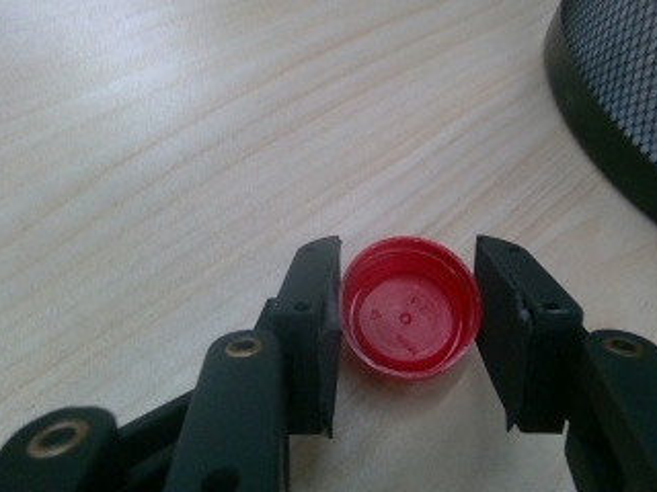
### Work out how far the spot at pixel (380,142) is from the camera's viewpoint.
Roughly 149 mm.

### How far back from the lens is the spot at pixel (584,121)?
153 mm from the camera.

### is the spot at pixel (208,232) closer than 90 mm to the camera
nope

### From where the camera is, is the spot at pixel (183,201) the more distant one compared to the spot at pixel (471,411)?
yep

